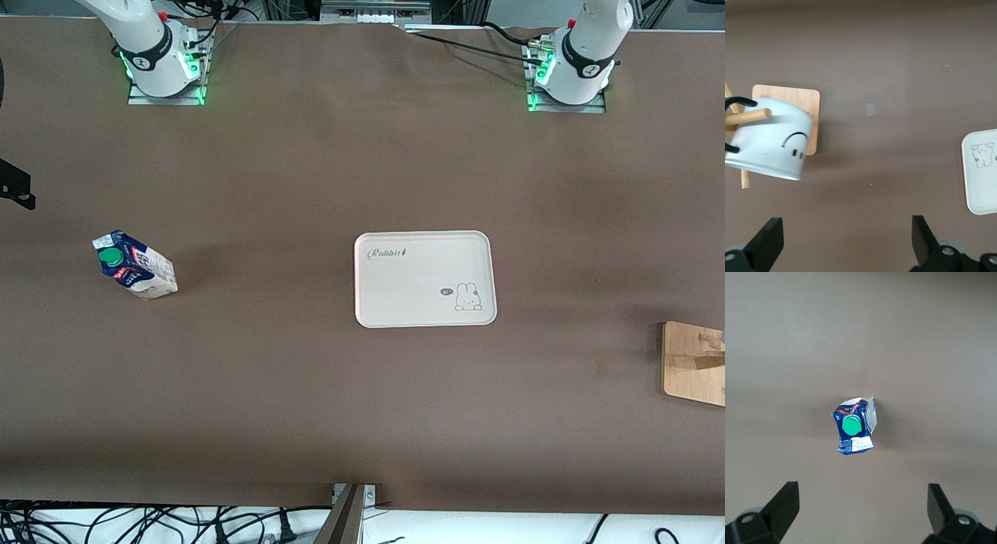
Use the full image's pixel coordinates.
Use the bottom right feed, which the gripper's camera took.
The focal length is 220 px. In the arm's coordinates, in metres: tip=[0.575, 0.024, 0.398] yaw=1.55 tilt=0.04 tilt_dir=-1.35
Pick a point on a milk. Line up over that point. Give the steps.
Milk: at (855, 426)
Going straight down, the gripper lands at: (880, 412)
Error right in the image: about -0.036 m
Error up in the image: about 0.004 m
Image right, in the arm's axes = (cos(yaw), sin(yaw)) = (cos(1.55), sin(1.55)) = (0.021, 1.000)
Image up, in the arm's axes = (-sin(yaw), cos(yaw)) = (-1.000, 0.021)
Move = error right * image right + error up * image up = -0.036 * (0.021, 1.000) + 0.004 * (-1.000, 0.021) = (-0.005, -0.036) m
New position = tip + move = (0.575, 0.024) + (-0.005, -0.036) = (0.570, -0.012) m
Length of the move = sqrt((-0.005)^2 + (-0.036)^2) = 0.036 m
Lined up to begin with (within 0.02 m)? 0.036 >= 0.02, so no
